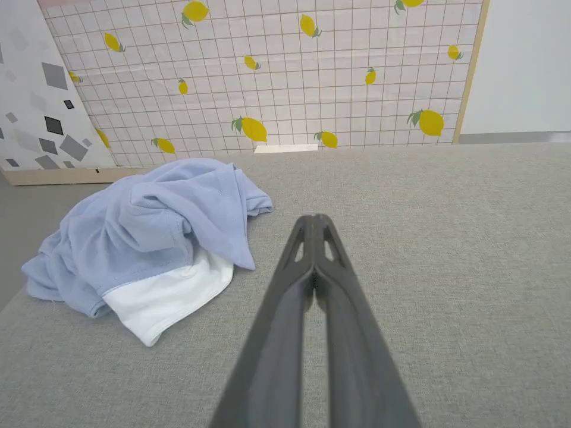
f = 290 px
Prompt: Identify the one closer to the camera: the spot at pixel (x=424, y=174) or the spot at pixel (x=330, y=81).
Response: the spot at pixel (x=424, y=174)

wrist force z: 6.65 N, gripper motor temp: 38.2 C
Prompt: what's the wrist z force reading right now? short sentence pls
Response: The wrist z force reads 6.65 N.

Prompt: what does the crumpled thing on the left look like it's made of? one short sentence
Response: It looks like soft fabric.

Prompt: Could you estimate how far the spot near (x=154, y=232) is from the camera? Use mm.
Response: 239 millimeters

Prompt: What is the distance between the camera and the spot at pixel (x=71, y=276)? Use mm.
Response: 290 millimeters

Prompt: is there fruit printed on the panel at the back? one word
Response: Yes

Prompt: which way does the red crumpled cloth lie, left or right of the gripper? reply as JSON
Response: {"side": "left", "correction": "the crumpled cloth is light blue and white, not red"}

